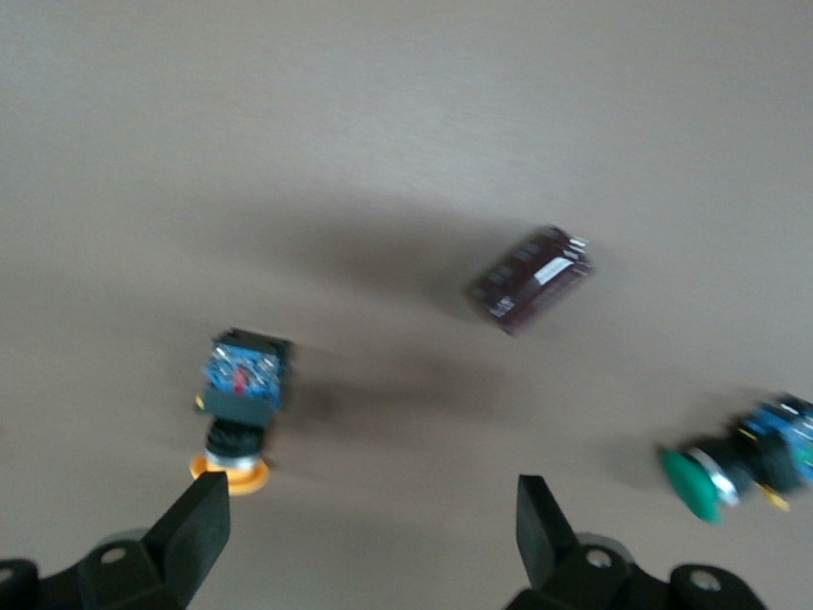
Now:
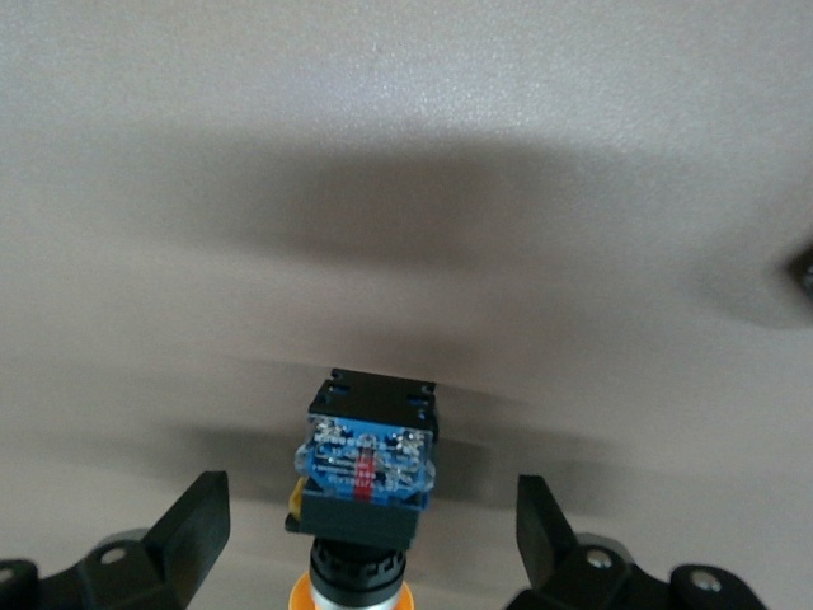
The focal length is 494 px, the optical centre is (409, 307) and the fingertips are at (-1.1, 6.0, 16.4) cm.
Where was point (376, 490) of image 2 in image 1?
[246, 389]
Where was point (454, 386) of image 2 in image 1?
[303, 344]
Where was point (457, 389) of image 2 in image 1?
[305, 346]
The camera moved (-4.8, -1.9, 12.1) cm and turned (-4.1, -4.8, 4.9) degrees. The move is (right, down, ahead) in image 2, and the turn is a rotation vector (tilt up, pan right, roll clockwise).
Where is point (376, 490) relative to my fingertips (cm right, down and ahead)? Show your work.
In image 1: (246, 389)
Lens distortion: small
Without the rotation = (246, 389) rotated by (4.1, 4.8, -4.9) degrees = (298, 363)
Parallax in y = 363 − 490 = -127 px
Pixels from centre = 363 − 307 = 56 px
Depth = (focal length × move down − pixels from centre × move ahead) / parallax = (494 × (-1.9) − 56 × 12.1) / (-127) = (-938.6 − 677.6) / (-127) = -1616.2 / (-127) = 12.7 cm
Right of the camera = (x − centre x) × depth / focal length = (376 − 409) × 12.7 / 494 = -0.8 cm
Down from the camera = (y − centre y) × depth / focal length = (490 − 307) × 12.7 / 494 = 4.7 cm
From the fingertips = (right, down, depth) − fingertips = (-0.8, 4.7, 12.7) − (-1.1, 6.0, 16.4) = (0.3, -1.3, -3.7) cm
Is that point where the fingertips would close? maybe
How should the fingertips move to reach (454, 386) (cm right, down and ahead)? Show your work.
In image 1: (303, 344)
Lens distortion: small
Without the rotation = (303, 344) rotated by (4.1, 4.8, -4.9) degrees = (348, 315)
Parallax in x = 348 − 454 = -106 px
Pixels from centre = 348 − 409 = -61 px
Depth = (focal length × move right − pixels from centre × move ahead) / parallax = (494 × (-4.8) − (-61) × 12.1) / (-106) = (-2371.2 − (-738.1)) / (-106) = -1633.1 / (-106) = 15.4 cm
Right of the camera = (x − centre x) × depth / focal length = (454 − 409) × 15.4 / 494 = 1.4 cm
Down from the camera = (y − centre y) × depth / focal length = (386 − 307) × 15.4 / 494 = 2.5 cm
From the fingertips = (right, down, depth) − fingertips = (1.4, 2.5, 15.4) − (-1.1, 6.0, 16.4) = (2.5, -3.5, -1.0) cm
Is that point where the fingertips would close? no
